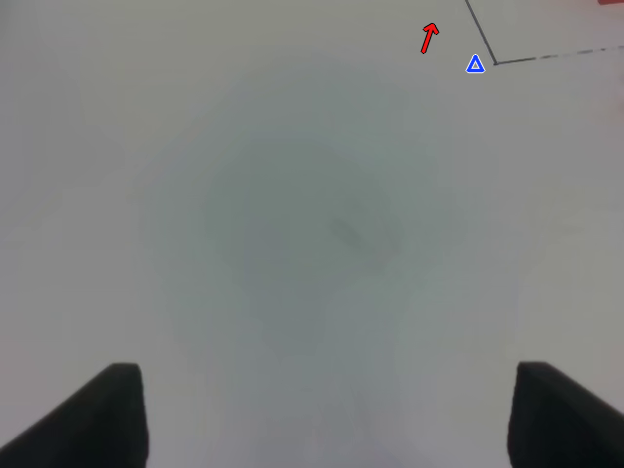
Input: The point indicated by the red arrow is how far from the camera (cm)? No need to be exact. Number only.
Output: 48
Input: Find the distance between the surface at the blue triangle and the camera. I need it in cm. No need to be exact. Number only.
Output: 45
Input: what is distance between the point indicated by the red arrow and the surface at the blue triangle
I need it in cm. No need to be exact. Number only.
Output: 7
